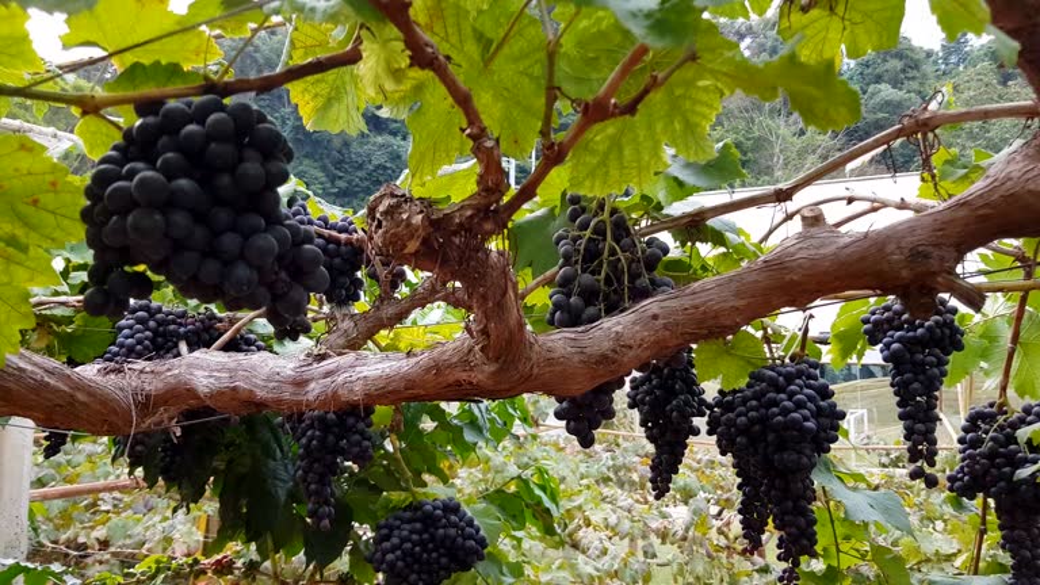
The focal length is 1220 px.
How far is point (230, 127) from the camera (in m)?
0.687
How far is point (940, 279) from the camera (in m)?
0.872
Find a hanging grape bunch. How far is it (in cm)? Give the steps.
Position in the image: (600, 294)
Edges: (581, 446), (605, 199)
Apparent size = sqrt((605 - 581)^2 + (446 - 199)^2) = 248 px
Actual size: about 20.7 cm
Depth = focal length * actual size / apparent size = 1220 * 20.7 / 248 = 101.8 cm
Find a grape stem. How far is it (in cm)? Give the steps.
Position in the image: (1016, 331)
Edges: (1000, 405), (1037, 243)
Apparent size = sqrt((1037 - 1000)^2 + (405 - 243)^2) = 166 px
Actual size: about 15.2 cm
Depth = focal length * actual size / apparent size = 1220 * 15.2 / 166 = 111.7 cm
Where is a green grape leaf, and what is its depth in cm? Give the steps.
Position in the image: (327, 87)
Edges: (306, 23), (340, 130)
Apparent size = sqrt((340 - 306)^2 + (130 - 23)^2) = 112 px
Actual size: about 8.8 cm
Depth = focal length * actual size / apparent size = 1220 * 8.8 / 112 = 95.9 cm
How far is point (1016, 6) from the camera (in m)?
0.853
